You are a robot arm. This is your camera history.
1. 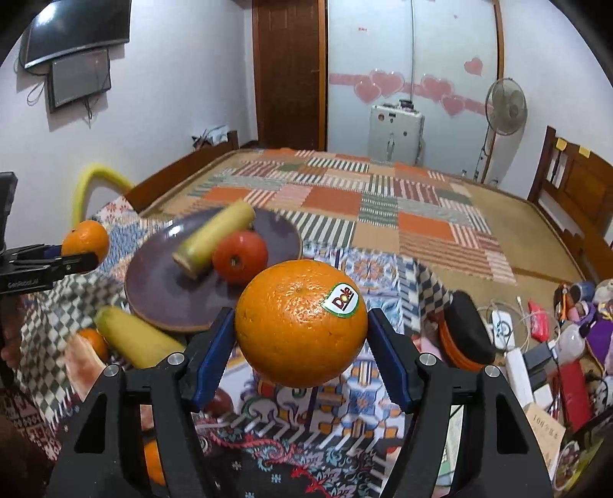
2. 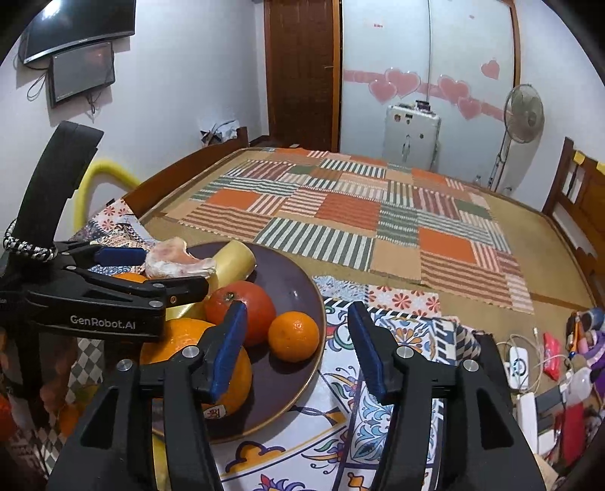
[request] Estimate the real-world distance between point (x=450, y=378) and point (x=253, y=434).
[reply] 12.9cm.
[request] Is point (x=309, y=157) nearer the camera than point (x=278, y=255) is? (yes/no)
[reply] No.
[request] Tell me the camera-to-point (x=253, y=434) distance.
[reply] 12.0cm.
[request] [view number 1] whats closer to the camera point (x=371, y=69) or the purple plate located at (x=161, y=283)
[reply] The purple plate located at (x=161, y=283).
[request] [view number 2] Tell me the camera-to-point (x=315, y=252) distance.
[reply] 54.5cm.
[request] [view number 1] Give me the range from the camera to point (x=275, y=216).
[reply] 28.0cm.
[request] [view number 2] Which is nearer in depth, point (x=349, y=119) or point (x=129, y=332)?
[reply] Point (x=129, y=332).
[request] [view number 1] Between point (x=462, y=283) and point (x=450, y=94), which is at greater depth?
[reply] Point (x=450, y=94).
